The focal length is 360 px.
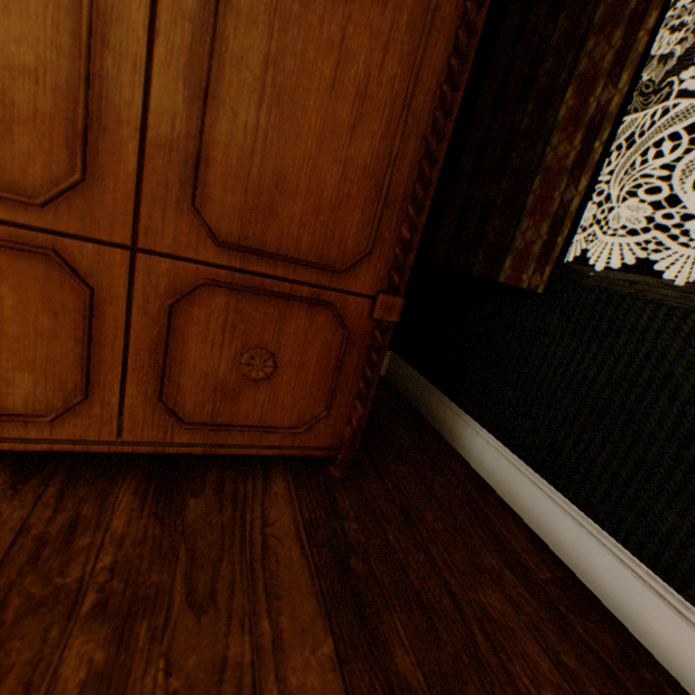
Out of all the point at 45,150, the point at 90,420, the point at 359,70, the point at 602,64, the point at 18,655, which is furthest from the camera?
the point at 602,64

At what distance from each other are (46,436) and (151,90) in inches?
32.6

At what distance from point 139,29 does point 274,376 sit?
785 mm

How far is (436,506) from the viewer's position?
116 centimetres

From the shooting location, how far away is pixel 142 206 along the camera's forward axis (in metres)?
0.78

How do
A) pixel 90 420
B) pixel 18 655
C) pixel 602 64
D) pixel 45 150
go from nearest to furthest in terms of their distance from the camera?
1. pixel 18 655
2. pixel 45 150
3. pixel 90 420
4. pixel 602 64

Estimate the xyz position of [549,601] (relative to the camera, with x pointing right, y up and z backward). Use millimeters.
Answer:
(516, -648, -916)

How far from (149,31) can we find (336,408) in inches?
38.1

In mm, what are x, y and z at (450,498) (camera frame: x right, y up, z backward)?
(348, -513, -1220)

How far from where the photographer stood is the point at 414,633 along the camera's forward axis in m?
0.75

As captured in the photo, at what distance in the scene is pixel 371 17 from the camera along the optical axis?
0.79 m

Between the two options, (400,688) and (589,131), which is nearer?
(400,688)

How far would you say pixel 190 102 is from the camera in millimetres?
743

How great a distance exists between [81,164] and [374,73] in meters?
0.66

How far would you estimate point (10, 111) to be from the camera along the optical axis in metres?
0.67

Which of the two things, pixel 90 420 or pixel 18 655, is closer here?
pixel 18 655

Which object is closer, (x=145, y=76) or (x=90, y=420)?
(x=145, y=76)

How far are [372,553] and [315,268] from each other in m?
0.75

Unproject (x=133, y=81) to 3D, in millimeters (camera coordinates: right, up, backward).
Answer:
(-420, 523, -705)

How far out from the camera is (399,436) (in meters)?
1.54

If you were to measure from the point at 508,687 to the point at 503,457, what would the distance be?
72 centimetres

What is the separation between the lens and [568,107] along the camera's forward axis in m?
1.12

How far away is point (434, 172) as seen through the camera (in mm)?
953
